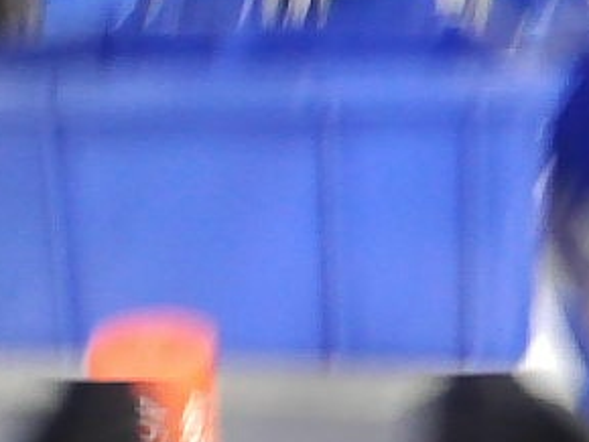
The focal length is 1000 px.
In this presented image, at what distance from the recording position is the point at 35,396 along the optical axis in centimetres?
50.9

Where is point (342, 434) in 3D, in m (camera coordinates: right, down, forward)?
(0.021, 0.095, 0.456)

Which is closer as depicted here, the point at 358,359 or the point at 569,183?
the point at 358,359

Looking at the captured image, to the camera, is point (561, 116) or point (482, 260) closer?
point (482, 260)

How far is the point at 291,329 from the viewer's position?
512 mm

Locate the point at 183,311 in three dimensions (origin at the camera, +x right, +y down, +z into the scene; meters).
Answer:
(-0.057, 0.047, 0.521)

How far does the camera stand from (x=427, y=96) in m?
0.46

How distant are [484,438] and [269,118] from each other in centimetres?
37.1

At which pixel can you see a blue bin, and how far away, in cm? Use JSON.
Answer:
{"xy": [220, 209], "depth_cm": 49.8}

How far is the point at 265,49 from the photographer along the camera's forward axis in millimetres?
746

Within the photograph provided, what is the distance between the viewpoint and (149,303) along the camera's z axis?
0.52 m

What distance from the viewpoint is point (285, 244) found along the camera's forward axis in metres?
0.50

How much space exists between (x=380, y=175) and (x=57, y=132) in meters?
0.16

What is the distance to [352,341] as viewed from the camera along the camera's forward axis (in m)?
0.51

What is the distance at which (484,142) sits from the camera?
46.7 cm

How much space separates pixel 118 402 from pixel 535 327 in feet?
1.37

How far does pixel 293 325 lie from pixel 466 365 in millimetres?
88
